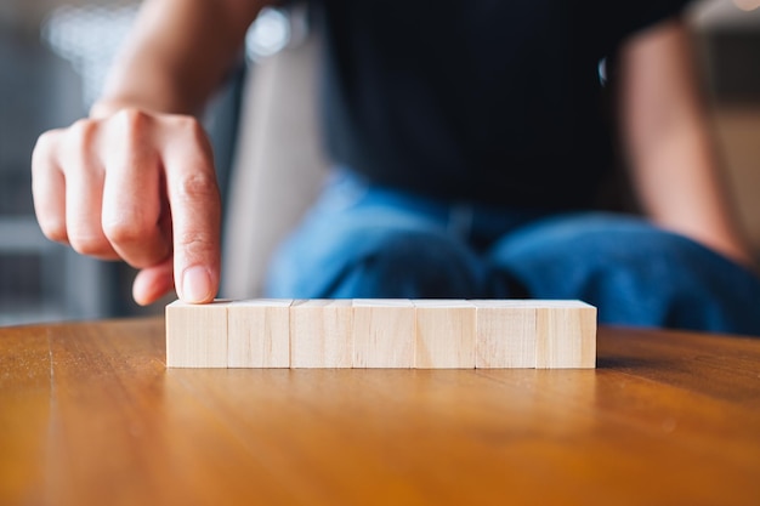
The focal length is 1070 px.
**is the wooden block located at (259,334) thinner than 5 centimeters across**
Yes

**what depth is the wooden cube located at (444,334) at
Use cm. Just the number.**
50.7

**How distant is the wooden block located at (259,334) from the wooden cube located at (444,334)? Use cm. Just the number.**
8.8

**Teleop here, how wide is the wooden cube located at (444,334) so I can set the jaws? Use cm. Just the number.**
3.2

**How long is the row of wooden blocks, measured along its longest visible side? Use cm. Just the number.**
20.2

